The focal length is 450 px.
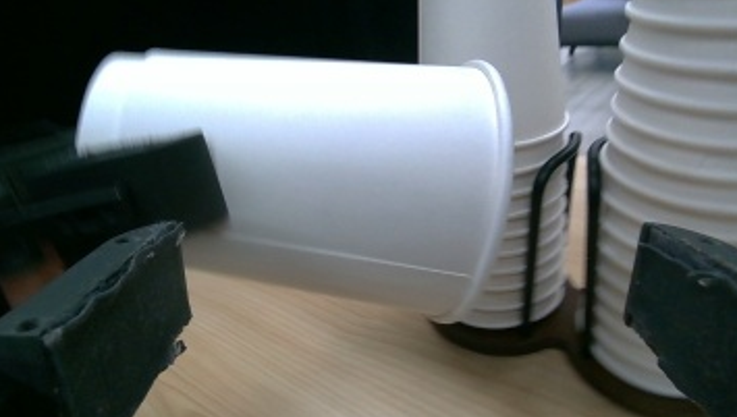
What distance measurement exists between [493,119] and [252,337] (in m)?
0.278

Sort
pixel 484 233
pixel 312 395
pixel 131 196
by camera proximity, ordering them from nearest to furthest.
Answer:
pixel 131 196, pixel 484 233, pixel 312 395

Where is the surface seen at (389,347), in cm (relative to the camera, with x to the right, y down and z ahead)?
(1.4, 9.6, 31.1)

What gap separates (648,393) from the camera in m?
0.239

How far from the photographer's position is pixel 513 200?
0.246 meters

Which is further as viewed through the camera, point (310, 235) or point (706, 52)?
point (706, 52)

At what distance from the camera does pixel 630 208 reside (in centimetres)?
21.0

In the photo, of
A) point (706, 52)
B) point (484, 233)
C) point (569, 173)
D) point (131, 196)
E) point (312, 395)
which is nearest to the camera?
point (131, 196)

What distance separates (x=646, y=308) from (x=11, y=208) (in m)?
0.130

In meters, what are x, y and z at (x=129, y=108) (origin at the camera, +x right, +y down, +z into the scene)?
(-0.073, -0.030, 0.137)

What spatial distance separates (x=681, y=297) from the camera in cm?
6.7

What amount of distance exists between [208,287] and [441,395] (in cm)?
23.7

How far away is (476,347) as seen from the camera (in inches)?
11.53

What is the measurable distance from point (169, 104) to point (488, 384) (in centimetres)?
23.6

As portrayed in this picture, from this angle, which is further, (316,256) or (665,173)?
(665,173)

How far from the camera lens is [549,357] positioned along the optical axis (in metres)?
0.283

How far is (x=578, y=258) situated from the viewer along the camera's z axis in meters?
0.362

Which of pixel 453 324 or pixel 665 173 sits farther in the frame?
pixel 453 324

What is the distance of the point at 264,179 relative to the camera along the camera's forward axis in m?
0.126

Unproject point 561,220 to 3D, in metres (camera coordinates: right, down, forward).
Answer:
(0.115, 0.007, 0.269)

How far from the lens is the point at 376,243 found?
0.127 m

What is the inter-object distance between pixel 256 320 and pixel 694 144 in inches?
12.01

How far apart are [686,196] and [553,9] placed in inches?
4.30
